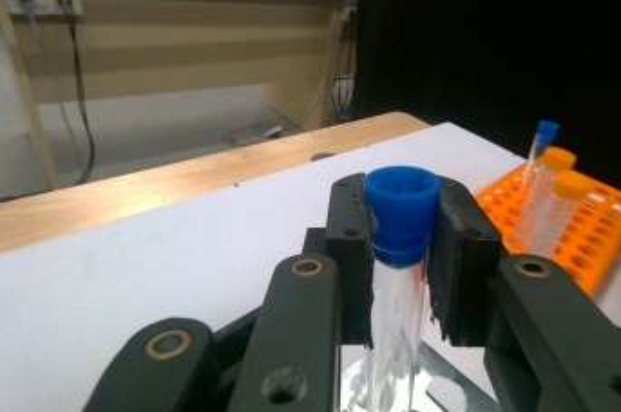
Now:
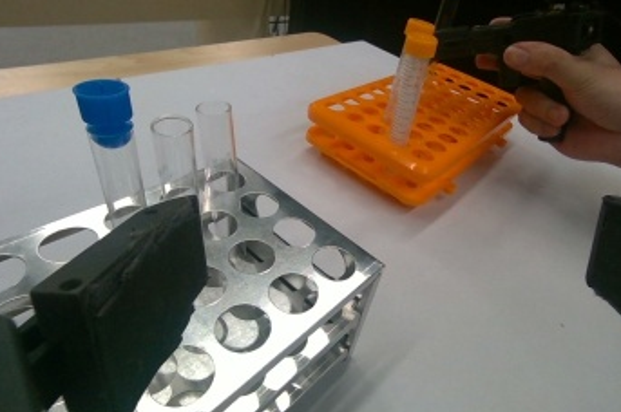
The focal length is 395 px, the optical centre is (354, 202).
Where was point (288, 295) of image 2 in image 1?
out of view
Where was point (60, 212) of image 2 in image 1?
hidden
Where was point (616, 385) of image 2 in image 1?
out of view
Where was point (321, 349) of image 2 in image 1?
out of view
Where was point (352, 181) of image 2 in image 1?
hidden
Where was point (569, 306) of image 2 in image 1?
out of view
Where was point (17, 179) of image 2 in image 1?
[168, 310]
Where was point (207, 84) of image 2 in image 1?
[316, 184]
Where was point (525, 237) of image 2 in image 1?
out of view
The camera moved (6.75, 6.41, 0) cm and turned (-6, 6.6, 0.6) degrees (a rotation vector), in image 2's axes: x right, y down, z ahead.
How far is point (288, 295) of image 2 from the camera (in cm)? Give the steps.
Match in image 1: out of view, so can't triangulate
Estimated depth ≈ 17.4 cm
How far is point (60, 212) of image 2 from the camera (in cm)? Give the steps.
Match in image 1: hidden, so can't triangulate
Estimated depth ≈ 24.8 cm
